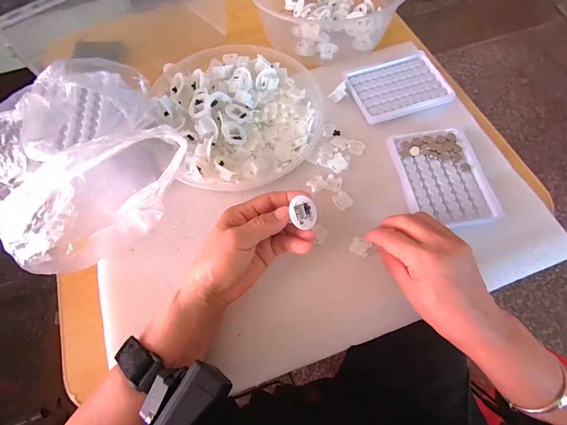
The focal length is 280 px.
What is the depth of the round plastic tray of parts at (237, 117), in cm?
37.1
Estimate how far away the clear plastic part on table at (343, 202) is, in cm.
34.1
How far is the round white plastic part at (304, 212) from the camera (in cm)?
27.2
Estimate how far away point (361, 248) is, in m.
0.314
